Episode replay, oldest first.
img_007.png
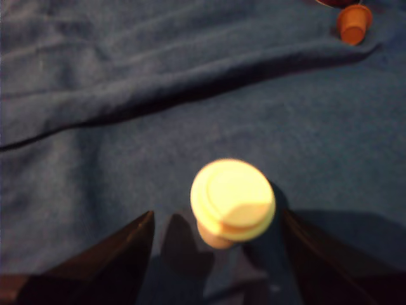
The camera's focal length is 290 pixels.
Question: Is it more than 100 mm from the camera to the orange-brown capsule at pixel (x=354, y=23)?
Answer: Yes

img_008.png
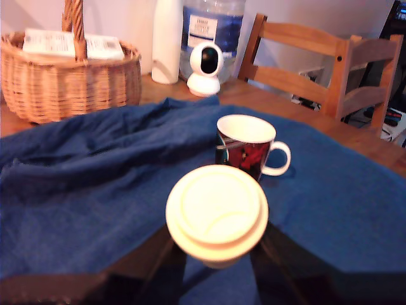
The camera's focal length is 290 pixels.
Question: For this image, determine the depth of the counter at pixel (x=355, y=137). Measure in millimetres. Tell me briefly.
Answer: Somewhere near 608 mm.

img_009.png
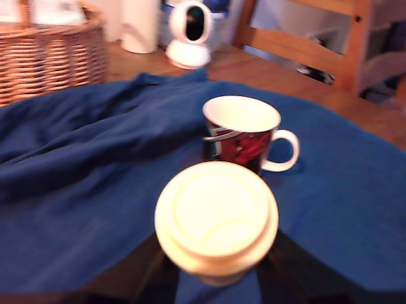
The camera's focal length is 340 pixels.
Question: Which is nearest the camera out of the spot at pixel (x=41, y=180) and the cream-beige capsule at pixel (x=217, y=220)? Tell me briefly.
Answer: The cream-beige capsule at pixel (x=217, y=220) is in front.

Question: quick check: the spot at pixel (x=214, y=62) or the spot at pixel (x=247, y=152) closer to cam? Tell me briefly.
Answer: The spot at pixel (x=247, y=152) is the nearer one.

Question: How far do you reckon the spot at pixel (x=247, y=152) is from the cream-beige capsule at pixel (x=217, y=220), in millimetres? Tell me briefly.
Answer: About 262 mm, straight-line.

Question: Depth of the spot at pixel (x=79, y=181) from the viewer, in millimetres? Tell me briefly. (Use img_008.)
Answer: 334 mm from the camera.

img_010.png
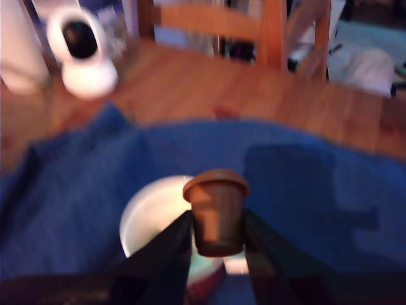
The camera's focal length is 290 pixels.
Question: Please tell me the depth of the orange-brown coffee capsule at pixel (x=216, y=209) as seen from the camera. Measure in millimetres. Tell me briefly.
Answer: Its depth is about 112 mm.

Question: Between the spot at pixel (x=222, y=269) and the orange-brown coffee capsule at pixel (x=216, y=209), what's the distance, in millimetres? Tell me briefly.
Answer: Straight line: 138 mm.

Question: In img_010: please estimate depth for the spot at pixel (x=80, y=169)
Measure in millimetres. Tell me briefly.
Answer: Looks like 296 mm.

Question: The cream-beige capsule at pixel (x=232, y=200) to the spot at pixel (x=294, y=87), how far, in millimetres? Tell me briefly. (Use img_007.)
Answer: Just about 143 mm.

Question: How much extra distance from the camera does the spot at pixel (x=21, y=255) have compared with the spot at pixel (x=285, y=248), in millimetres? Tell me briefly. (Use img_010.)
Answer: The spot at pixel (x=21, y=255) sits 149 mm further back.

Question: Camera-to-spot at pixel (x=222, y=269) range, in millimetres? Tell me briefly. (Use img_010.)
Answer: Roughly 231 mm from the viewpoint.

